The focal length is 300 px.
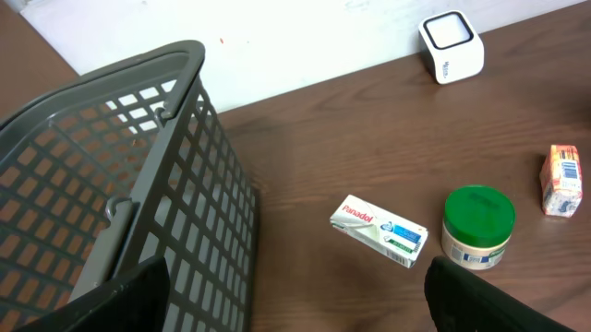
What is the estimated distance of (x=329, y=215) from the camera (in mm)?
463

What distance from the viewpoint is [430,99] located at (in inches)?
22.14

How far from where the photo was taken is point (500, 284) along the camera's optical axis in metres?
0.34

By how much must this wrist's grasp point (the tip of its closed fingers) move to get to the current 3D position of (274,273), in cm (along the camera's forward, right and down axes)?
(33.1, -3.2, 11.9)

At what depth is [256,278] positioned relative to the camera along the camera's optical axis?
42.9 cm

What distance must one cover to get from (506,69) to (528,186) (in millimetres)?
271

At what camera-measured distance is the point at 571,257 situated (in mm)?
332

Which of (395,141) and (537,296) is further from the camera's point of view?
(395,141)

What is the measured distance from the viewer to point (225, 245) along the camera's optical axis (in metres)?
0.34

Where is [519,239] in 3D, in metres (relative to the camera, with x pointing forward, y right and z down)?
(0.360, 0.269, 0.089)

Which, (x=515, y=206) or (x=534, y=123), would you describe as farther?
(x=534, y=123)

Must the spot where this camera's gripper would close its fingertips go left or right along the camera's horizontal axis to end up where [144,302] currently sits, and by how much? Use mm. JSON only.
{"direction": "left", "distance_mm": 41}

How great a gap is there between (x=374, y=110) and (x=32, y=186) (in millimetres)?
555

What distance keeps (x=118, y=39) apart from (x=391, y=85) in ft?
1.91

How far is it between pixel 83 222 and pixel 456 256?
50.1 centimetres

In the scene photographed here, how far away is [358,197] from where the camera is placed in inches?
18.45

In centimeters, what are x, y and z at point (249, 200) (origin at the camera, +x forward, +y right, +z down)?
(45.3, -7.2, 5.2)

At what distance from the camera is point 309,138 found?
594mm

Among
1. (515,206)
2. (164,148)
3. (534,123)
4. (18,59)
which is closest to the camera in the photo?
(164,148)

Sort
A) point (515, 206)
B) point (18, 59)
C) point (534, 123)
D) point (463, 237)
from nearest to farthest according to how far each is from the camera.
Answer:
point (463, 237) < point (515, 206) < point (534, 123) < point (18, 59)

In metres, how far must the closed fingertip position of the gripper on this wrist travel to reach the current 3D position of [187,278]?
0.19

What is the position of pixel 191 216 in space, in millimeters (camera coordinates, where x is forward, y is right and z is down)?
(275, -97, 46)

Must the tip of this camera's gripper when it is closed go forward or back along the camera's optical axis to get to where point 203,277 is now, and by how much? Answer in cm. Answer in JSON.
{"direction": "forward", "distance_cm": 18.3}

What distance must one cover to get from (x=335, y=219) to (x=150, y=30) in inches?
21.28

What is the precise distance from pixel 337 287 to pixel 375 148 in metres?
0.25

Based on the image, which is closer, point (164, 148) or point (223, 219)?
point (164, 148)

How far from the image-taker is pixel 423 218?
41.5 cm
